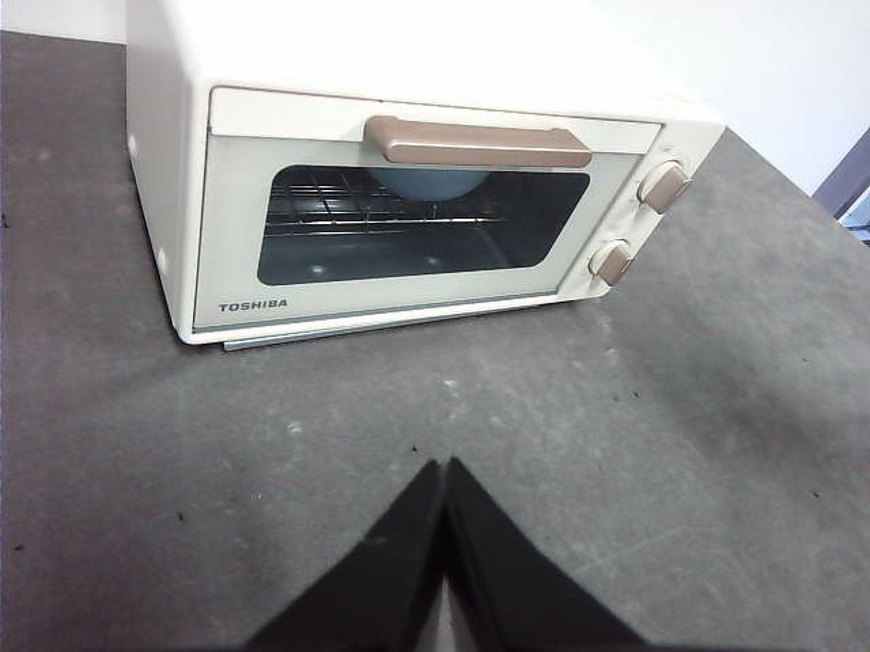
Is 56 centimeters more than the distance from the fingertips to the oven seen at (409, 409)? Answer yes or no. Yes
Find the gripper displacement, left-right and up-down in the camera view, that aligns it with the handle seen at (476, 140). A rough figure will do. I'd say 2 centimeters to the right and 5 centimeters up.
Given the gripper's current pointing direction, how far ahead of the fingertips is the handle seen at (476, 140)? A rough figure will do. Roughly 24 centimeters ahead of the tips.
